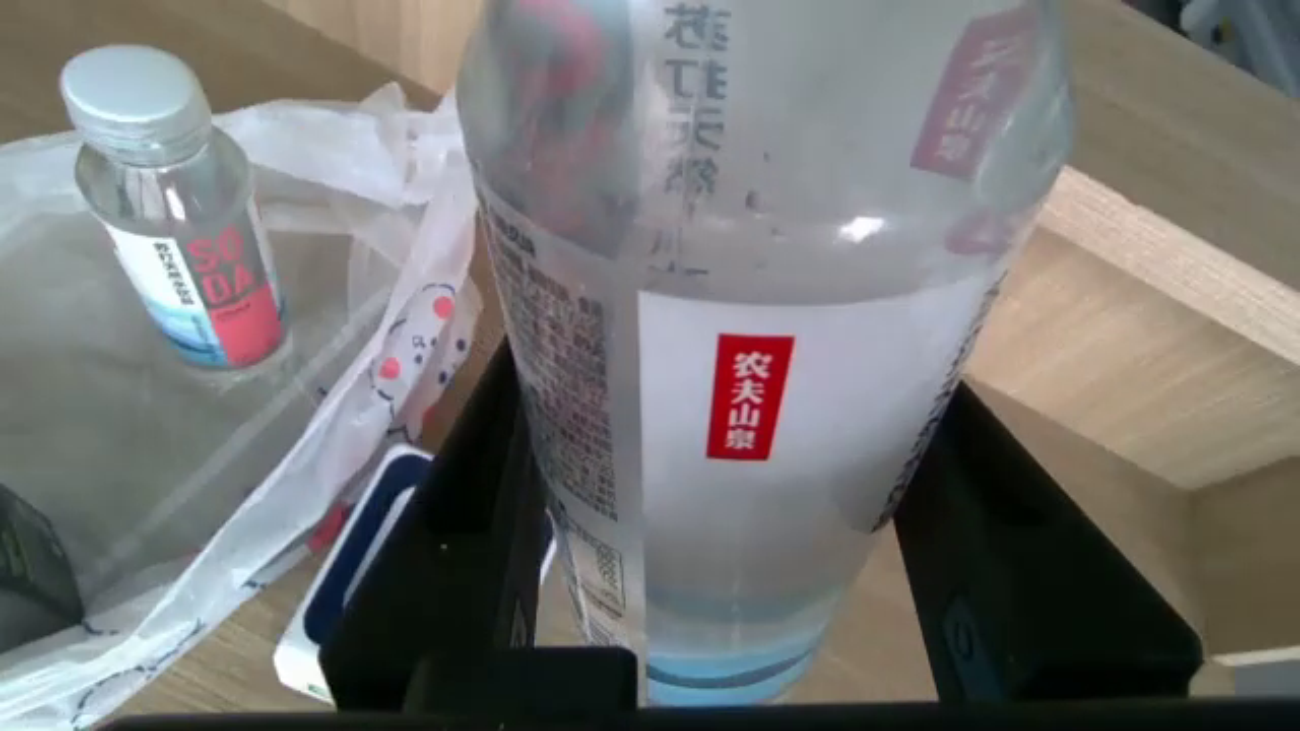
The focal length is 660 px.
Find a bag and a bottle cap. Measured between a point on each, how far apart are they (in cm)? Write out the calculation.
Bag: pixel (183, 466), depth: about 34.2 cm
Bottle cap: pixel (133, 92), depth: about 20.8 cm
Offset across the image: about 16.1 cm
Depth offset = 34.2 - 20.8 = 13.4 cm
Straight-line distance = sqrt(offset across the image^2 + depth offset^2) = sqrt(16.1^2 + 13.4^2) = 20.9 cm
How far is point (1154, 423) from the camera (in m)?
0.503
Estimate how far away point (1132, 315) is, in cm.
44.1
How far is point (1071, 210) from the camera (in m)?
0.275
